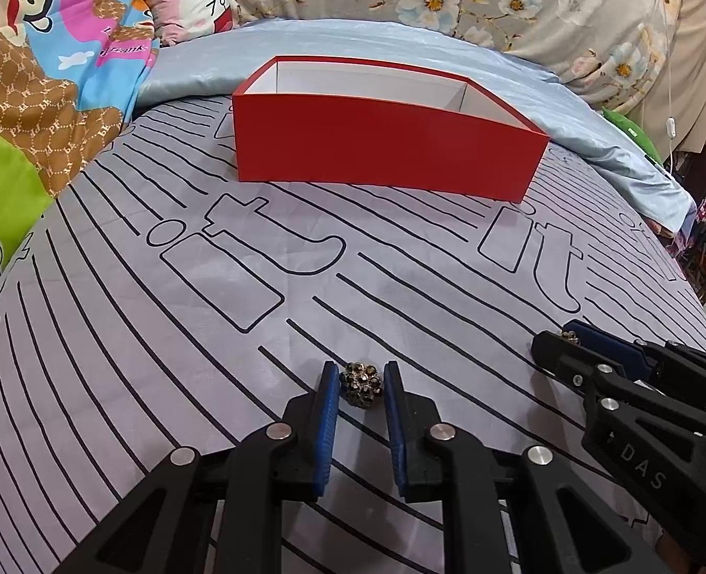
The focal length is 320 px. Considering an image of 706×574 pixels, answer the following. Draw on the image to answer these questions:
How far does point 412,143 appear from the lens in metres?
0.195

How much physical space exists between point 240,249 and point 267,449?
0.397 ft

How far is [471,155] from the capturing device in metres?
0.201

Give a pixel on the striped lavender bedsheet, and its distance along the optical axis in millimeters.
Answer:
(152,314), 133 millimeters

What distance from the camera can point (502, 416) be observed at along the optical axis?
122mm

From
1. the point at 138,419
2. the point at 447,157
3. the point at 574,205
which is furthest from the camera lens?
the point at 574,205

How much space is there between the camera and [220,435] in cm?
10.5

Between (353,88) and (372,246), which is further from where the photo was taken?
(353,88)

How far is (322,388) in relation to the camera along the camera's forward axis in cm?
10.3

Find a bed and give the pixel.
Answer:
(152, 345)

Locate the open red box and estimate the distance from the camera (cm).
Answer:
(386, 153), 20.1 cm

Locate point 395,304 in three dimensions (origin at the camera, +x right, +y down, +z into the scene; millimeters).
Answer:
(21, 8, 156)

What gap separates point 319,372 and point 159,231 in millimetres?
131

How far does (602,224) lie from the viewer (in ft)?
0.800

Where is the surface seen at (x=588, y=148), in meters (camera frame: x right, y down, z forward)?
(0.391, -0.232, 0.389)

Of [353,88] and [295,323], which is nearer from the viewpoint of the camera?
[295,323]

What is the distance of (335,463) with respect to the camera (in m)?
0.105

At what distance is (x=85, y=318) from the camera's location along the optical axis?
0.123 meters

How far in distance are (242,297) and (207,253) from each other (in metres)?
0.039

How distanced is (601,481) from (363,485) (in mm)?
120
